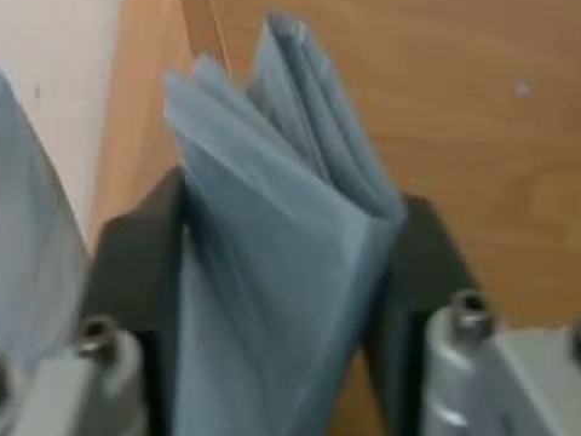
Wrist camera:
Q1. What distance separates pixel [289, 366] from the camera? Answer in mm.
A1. 108 millimetres.

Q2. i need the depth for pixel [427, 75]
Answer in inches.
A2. The depth is 10.7 inches.

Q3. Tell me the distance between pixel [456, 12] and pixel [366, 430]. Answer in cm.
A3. Just about 23.7 centimetres.

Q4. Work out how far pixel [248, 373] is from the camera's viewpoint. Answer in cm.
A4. About 11.1 centimetres.

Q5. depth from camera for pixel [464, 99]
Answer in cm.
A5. I'd estimate 26.9 centimetres.

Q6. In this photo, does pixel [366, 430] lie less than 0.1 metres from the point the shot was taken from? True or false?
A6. False

